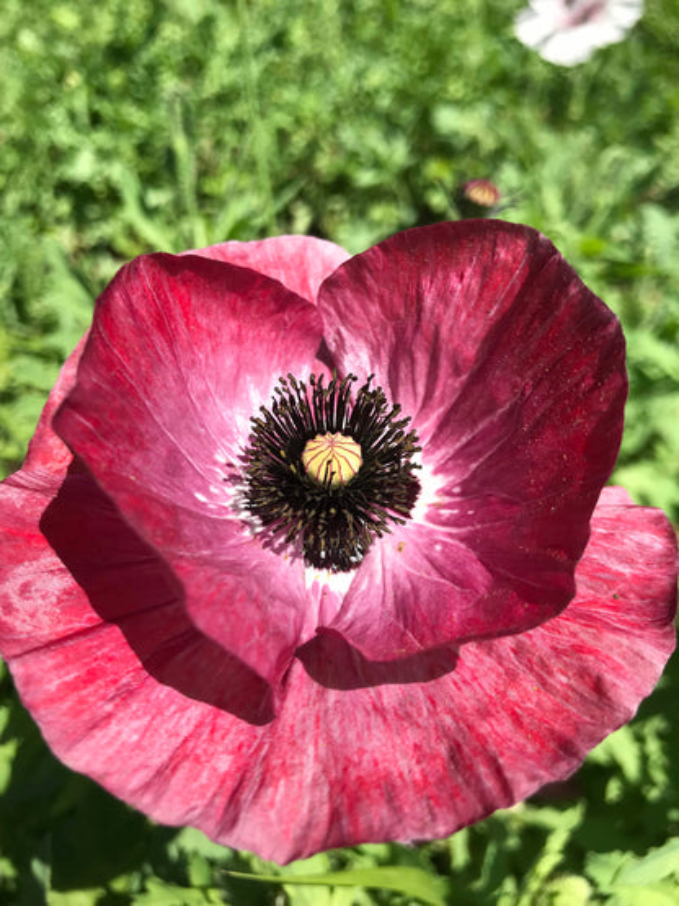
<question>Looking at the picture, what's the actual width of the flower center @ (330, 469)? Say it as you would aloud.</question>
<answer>two centimetres</answer>
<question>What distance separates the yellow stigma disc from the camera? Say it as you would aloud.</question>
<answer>fifteen centimetres</answer>
